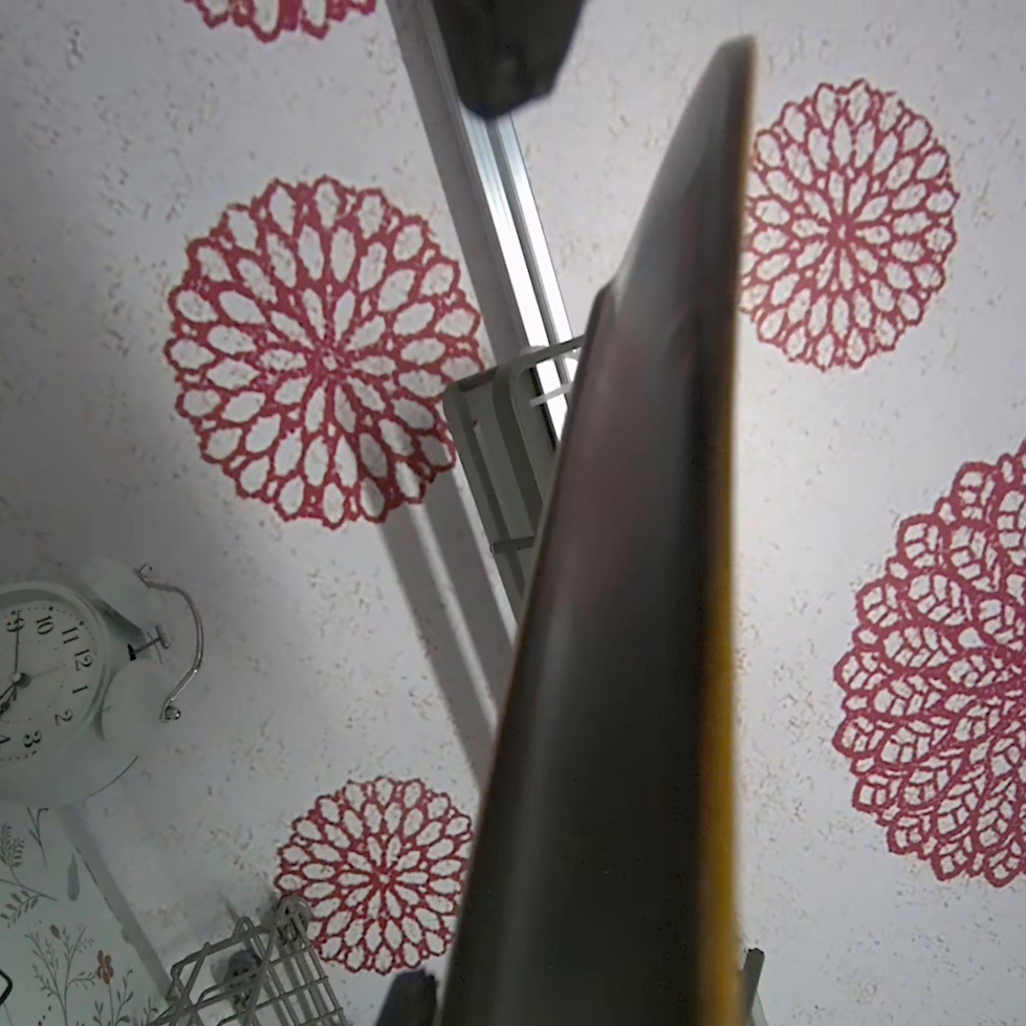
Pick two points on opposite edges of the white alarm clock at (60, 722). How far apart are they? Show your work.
Real size ≈ 11.4 cm
Edge pixels: (50, 582), (67, 801)
Apparent size = √((67 - 50)² + (801 - 582)²) = 220 px
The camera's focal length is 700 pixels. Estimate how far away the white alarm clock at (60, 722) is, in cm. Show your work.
Distance = focal length · real size / apparent size = 700 · 11.4 / 220 = 36.3 cm
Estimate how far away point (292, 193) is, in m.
0.45
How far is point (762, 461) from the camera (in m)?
0.52
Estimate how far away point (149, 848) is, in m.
0.54
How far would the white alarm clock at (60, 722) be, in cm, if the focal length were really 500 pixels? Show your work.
Distance = focal length · real size / apparent size = 500 · 11.4 / 220 = 25.9 cm
